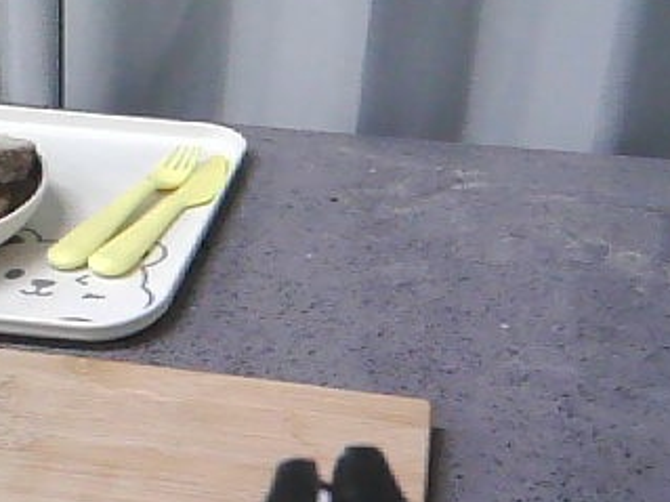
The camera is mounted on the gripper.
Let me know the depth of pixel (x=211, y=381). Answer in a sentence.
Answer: Pixel (x=211, y=381) sits about 16.6 inches away.
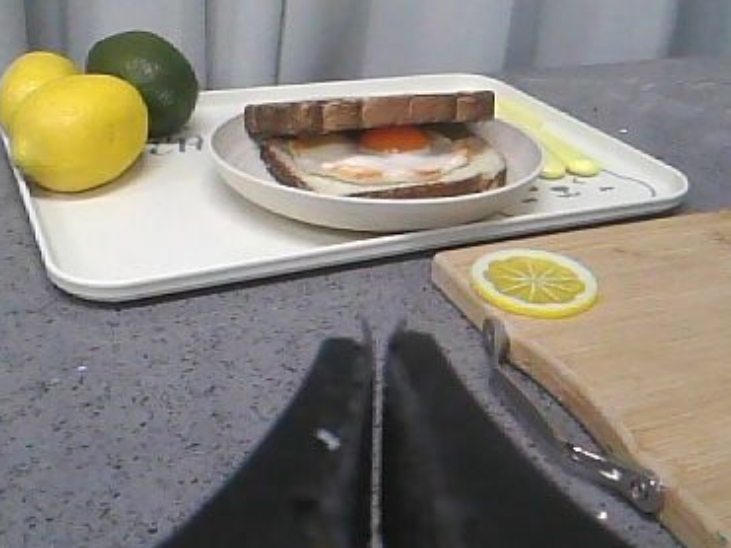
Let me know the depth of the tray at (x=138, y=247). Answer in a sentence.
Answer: The tray at (x=138, y=247) sits about 19.5 inches away.
